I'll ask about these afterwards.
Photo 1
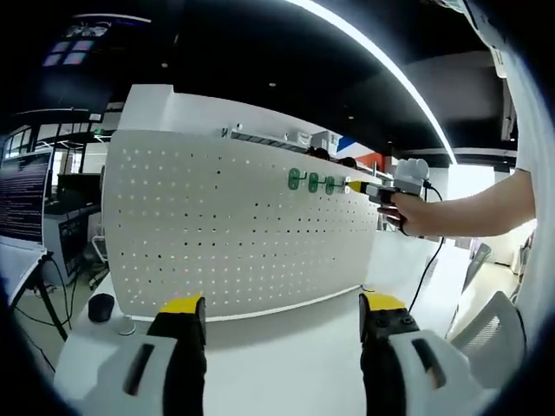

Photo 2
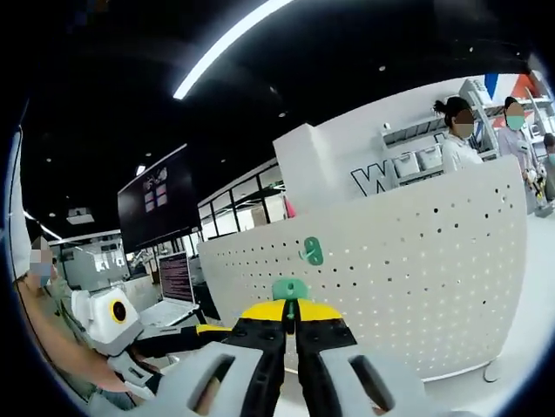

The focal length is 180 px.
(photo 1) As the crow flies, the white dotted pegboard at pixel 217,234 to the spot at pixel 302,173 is 21.3cm.
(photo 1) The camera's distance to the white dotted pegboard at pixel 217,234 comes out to 31.6cm.
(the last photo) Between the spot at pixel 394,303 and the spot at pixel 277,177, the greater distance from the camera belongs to the spot at pixel 277,177.
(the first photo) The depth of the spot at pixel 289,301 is 41.8cm.
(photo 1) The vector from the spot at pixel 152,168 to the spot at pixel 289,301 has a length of 41.8cm.
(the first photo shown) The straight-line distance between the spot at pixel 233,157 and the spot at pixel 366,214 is 41.2cm.
